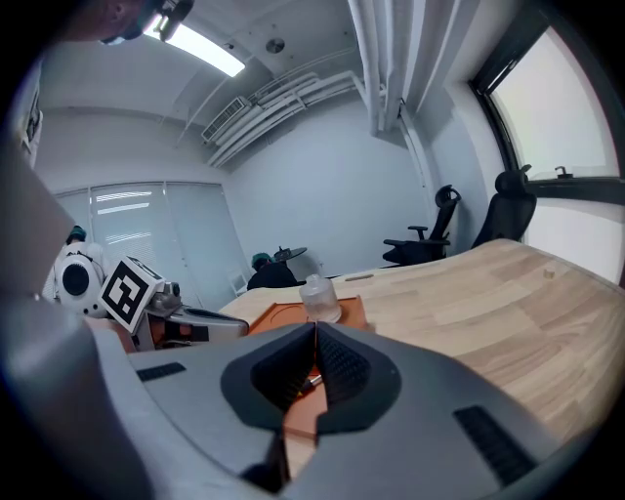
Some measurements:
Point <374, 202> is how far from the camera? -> 1.85 metres.
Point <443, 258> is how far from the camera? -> 0.97 metres.
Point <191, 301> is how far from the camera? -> 1.64 metres.
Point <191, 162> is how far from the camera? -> 1.84 metres.
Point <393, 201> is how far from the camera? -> 1.77 metres.
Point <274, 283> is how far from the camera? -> 1.15 metres.
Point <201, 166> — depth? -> 2.00 metres.
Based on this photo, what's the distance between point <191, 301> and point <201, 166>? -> 2.22 metres.
